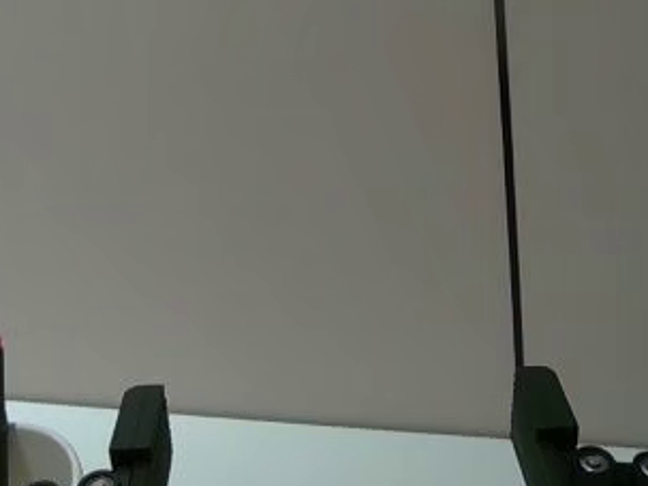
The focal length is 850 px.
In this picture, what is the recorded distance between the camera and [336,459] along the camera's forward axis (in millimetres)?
456

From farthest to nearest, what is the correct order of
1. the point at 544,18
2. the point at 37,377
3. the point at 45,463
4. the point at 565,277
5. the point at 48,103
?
the point at 37,377 → the point at 48,103 → the point at 565,277 → the point at 544,18 → the point at 45,463

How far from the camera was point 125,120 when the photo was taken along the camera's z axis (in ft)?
1.40

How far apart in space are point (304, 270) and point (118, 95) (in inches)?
5.11

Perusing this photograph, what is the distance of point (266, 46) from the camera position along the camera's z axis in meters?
0.38

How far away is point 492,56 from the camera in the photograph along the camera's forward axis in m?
0.36

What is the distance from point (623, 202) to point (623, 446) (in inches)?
5.25

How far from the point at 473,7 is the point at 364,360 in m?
0.20

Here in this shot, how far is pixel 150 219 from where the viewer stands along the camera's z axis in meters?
0.45

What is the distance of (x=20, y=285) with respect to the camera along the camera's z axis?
50.2 centimetres

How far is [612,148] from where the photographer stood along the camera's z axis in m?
0.36

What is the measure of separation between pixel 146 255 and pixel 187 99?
3.88 inches

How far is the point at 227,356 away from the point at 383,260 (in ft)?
0.38

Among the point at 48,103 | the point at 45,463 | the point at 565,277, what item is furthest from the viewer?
the point at 48,103

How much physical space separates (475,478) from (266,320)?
13.3 cm

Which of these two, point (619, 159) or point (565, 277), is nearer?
point (619, 159)

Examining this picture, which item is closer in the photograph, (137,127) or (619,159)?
(619,159)

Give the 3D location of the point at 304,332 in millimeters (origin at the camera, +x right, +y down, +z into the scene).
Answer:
(-10, 47, 456)

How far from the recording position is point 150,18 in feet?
1.29

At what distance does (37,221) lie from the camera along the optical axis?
0.47m

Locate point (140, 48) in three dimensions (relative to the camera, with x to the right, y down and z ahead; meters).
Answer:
(-0.090, -0.095, 0.403)

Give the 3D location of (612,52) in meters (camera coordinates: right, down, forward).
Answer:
(0.119, -0.078, 0.340)
